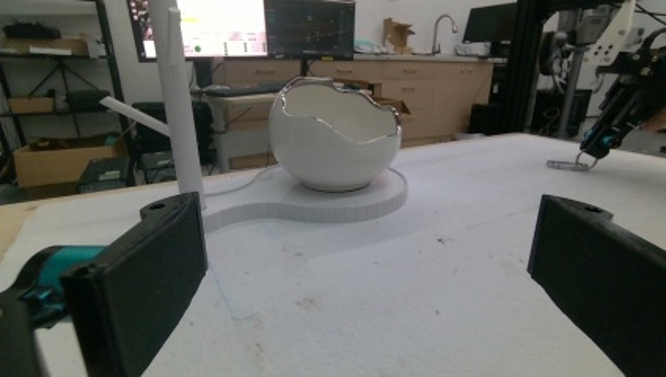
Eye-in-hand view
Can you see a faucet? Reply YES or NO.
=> YES
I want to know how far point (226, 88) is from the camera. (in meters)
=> 1.58 m
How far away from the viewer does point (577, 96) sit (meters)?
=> 3.46 m
